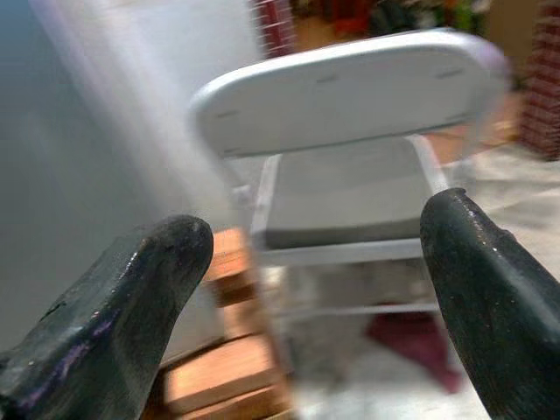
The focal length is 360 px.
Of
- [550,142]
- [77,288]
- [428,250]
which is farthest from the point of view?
[550,142]

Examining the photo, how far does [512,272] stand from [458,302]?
1.8 centimetres

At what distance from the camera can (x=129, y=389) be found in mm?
66

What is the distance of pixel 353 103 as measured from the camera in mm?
459

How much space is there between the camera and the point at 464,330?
7.7 centimetres

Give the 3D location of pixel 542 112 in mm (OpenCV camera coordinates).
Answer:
(924, -332, 1239)

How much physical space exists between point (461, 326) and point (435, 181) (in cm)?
70.2

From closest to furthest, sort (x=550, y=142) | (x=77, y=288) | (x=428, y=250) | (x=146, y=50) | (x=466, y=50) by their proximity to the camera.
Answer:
(x=77, y=288), (x=428, y=250), (x=466, y=50), (x=146, y=50), (x=550, y=142)

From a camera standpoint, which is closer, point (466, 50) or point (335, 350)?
point (466, 50)

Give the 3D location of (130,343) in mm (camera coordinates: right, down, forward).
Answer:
(-28, 25, 65)

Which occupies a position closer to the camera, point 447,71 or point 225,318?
point 447,71

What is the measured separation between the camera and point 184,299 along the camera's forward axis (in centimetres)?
9.0

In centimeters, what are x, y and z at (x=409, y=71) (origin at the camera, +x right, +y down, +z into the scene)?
(15.1, -15.8, 41.2)

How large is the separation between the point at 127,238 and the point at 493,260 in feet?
0.24

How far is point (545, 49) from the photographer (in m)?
1.15

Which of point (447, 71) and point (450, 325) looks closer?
point (450, 325)

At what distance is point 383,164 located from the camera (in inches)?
32.18

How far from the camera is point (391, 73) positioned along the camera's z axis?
1.360ft

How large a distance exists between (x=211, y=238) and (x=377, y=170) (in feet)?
2.44

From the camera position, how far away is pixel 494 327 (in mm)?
66

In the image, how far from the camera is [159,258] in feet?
0.25

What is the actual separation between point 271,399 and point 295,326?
25.4 centimetres

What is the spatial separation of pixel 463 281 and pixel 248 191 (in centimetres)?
60.8
